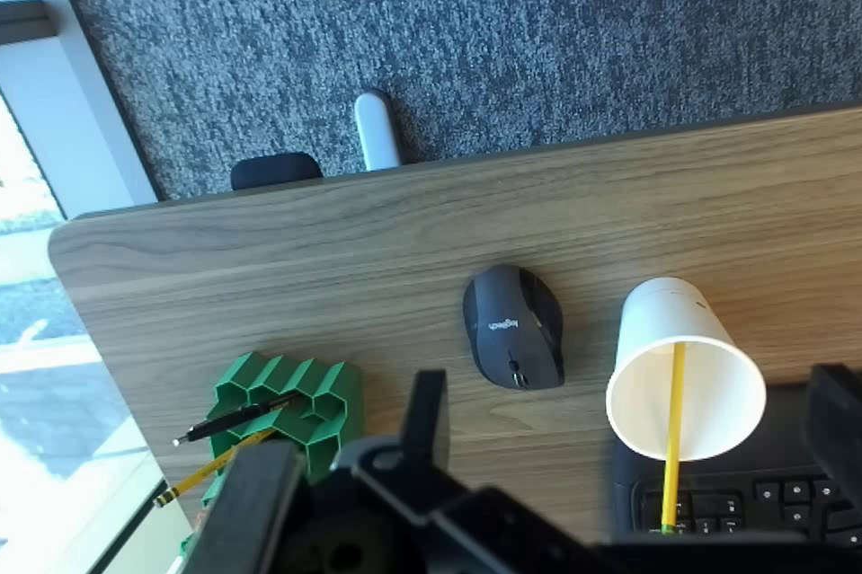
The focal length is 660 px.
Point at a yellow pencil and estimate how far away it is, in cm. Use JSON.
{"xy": [677, 362], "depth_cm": 43.1}
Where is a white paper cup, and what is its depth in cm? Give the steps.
Pixel: (669, 315)
Edge pixels: (610, 424), (727, 335)
Span in pixels = √((727 - 610)² + (424 - 335)²) = 147 px
Physical span ≈ 8.6 cm
Depth = focal length × physical span / span in pixels = 660 × 8.6 / 147 = 38.6 cm
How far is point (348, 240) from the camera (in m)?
0.48
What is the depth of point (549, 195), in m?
0.45
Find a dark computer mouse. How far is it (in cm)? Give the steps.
Pixel: (513, 317)
Edge pixels: (511, 266), (514, 388)
Span in pixels = √((514 - 511)² + (388 - 266)²) = 122 px
Physical span ≈ 8.9 cm
Depth = focal length × physical span / span in pixels = 660 × 8.9 / 122 = 48.1 cm
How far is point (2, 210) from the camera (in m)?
1.40
